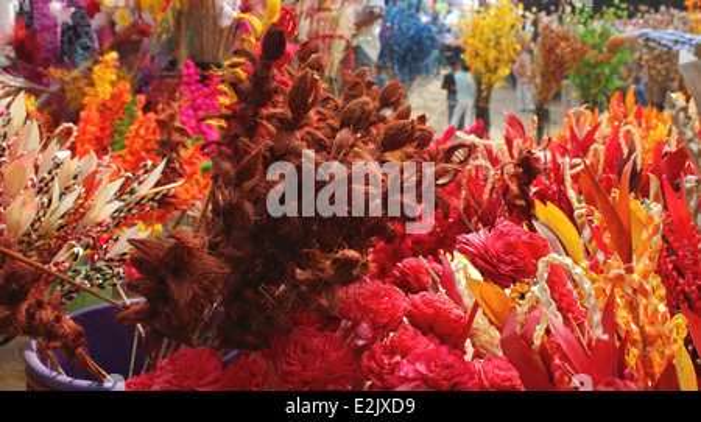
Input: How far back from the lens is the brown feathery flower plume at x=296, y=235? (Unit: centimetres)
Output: 80.7 centimetres
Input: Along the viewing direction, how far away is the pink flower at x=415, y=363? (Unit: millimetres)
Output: 805 millimetres
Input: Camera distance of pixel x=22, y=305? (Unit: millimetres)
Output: 862 millimetres
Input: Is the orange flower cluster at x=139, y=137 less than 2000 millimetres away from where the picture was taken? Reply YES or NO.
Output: YES
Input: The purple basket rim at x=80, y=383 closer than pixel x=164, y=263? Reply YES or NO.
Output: NO
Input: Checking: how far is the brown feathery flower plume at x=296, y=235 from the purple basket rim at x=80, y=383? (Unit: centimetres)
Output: 29.3 centimetres
